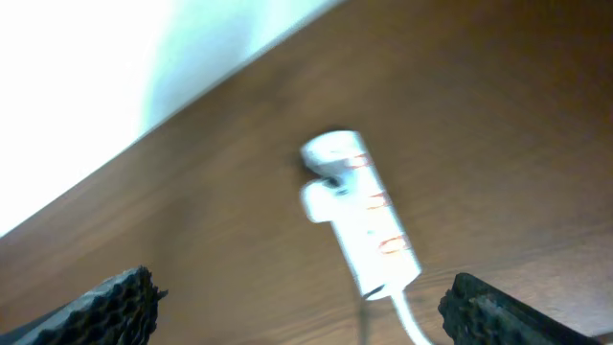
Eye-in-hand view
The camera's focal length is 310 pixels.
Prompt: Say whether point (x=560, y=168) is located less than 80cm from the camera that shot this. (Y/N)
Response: Y

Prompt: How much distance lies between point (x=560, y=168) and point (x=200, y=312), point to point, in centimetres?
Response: 50cm

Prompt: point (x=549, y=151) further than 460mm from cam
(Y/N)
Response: N

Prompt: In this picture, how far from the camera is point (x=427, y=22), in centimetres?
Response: 41cm

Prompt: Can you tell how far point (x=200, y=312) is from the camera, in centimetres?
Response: 47cm

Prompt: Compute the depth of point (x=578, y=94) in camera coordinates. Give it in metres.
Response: 0.33m

